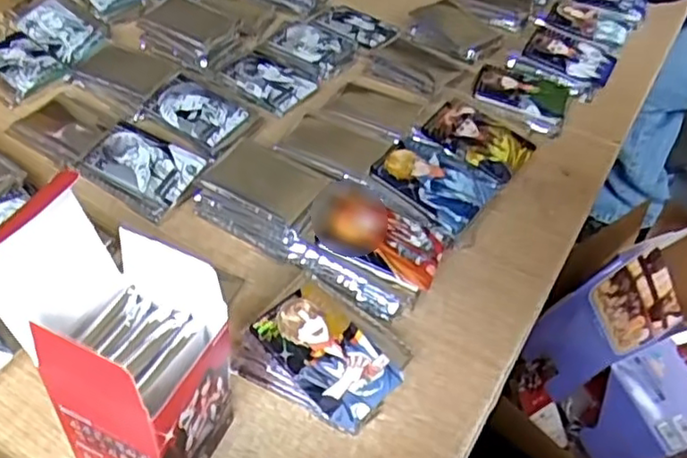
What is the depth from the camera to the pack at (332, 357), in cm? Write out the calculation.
Edges: (255, 318), (382, 406)
Physical span parallel to the image plane ≈ 9.4 cm
Span in the image = √((382 - 255)² + (406 - 318)²) = 155 px
Focal length ≈ 650 px
Depth = focal length × physical span / span in the image = 650 × 9.4 / 155 = 39.4 cm
